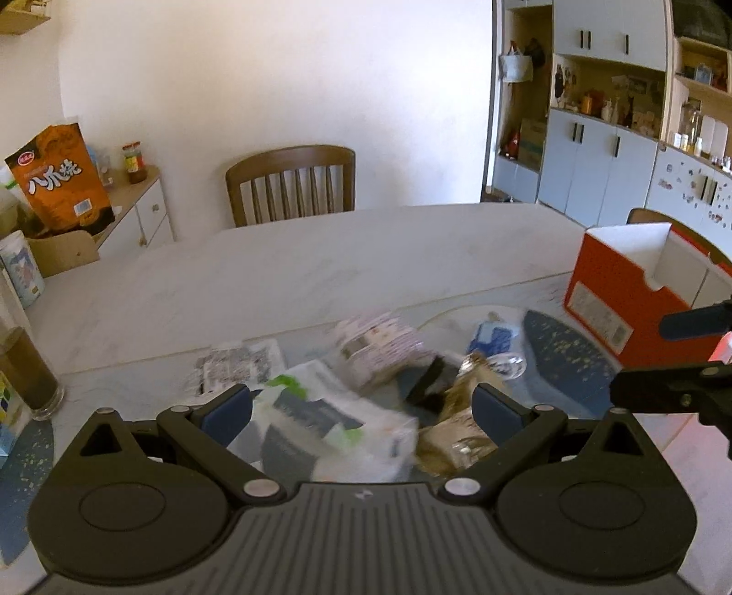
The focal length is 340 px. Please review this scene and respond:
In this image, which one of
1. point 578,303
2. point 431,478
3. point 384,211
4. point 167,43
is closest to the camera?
point 431,478

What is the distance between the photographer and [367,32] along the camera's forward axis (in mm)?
894

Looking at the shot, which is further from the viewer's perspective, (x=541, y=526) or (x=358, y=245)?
(x=358, y=245)

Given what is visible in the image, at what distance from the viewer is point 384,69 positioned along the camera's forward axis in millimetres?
995

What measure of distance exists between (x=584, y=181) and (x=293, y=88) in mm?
2040

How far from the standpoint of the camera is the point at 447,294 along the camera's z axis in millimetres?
413

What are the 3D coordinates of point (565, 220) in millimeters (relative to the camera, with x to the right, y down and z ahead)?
(440, -186, 635)

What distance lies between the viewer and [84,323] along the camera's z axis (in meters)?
0.367

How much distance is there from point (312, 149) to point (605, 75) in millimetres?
2365

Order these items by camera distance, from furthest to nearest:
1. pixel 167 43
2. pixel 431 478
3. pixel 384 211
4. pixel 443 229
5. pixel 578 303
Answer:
pixel 167 43 → pixel 384 211 → pixel 443 229 → pixel 578 303 → pixel 431 478

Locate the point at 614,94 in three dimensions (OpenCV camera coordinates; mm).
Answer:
(1826, -1544, 1616)

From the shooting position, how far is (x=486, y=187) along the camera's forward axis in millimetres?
2993

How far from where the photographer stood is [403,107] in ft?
3.605

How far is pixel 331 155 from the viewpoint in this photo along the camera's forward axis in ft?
3.516

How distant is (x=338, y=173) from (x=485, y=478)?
1196 millimetres

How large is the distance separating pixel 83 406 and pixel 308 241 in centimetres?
39.6

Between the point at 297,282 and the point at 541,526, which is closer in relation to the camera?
the point at 541,526

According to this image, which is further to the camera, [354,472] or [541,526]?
[354,472]

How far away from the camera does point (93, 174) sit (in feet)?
1.545

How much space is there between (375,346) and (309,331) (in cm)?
9.9

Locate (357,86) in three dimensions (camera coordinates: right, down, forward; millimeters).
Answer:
(-17, -757, 1010)

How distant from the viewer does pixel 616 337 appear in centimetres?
30.7

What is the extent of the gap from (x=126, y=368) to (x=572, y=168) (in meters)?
2.676
